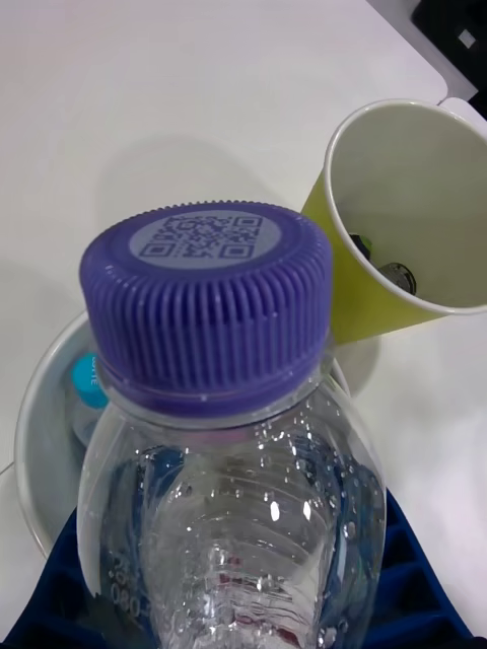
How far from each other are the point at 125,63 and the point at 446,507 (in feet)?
2.493

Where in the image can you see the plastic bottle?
(228, 445)

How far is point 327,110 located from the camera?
647 millimetres

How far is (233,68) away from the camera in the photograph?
0.625m

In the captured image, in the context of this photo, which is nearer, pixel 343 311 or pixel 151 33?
pixel 343 311

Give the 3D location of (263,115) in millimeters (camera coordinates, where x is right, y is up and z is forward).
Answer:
(33, 327, 613)

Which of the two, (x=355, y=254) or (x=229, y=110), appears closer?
(x=355, y=254)

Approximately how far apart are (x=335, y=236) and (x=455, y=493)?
0.402 m

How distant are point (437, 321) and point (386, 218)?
0.626 ft

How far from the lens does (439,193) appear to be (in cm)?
42.3

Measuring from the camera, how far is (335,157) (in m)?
0.359

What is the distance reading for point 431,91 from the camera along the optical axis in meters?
0.717

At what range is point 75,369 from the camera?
0.844 feet

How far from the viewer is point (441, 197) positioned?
1.393 feet

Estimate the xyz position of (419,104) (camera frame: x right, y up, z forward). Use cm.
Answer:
(15.8, 19.8, 35.2)

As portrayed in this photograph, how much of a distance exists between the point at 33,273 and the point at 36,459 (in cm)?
30.9

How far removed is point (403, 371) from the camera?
1.788 feet

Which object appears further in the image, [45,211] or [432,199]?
[45,211]
